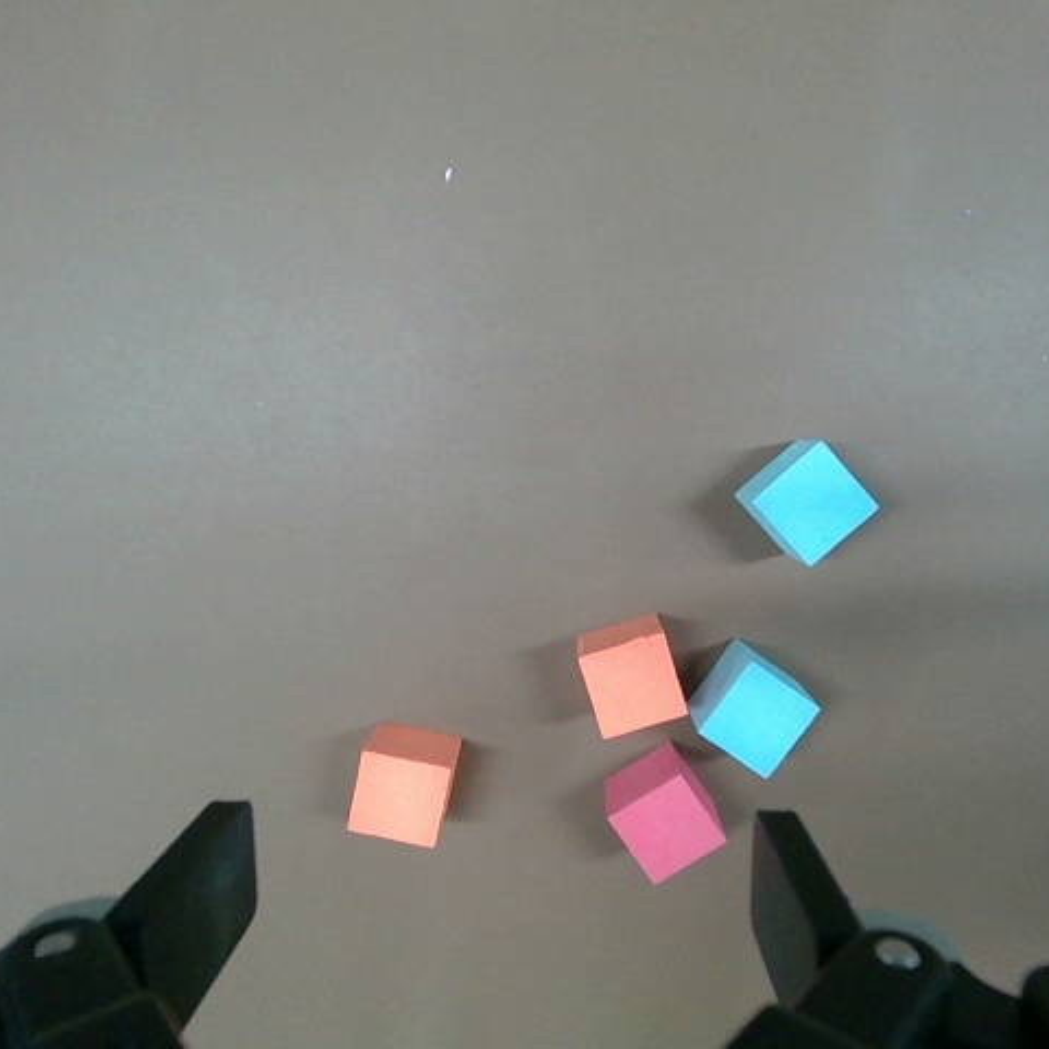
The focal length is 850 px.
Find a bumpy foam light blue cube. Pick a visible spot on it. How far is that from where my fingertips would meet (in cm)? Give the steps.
Where the fingertips would meet: pixel (504, 854), depth: about 16.4 cm
Bumpy foam light blue cube: pixel (805, 497), depth: about 54.4 cm
Ahead = object depth - fingertip depth = 54.4 - 16.4 = 38.0 cm
Right of the fingertips: about 17.0 cm
Down from the fingertips: about -8.6 cm
Total distance = sqrt(ahead^2 + right^2 + down^2) = sqrt(38.0^2 + 17.0^2 + (-8.6)^2) = 42.5 cm
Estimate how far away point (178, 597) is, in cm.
61.7
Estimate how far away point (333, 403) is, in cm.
59.7
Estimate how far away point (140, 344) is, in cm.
59.2
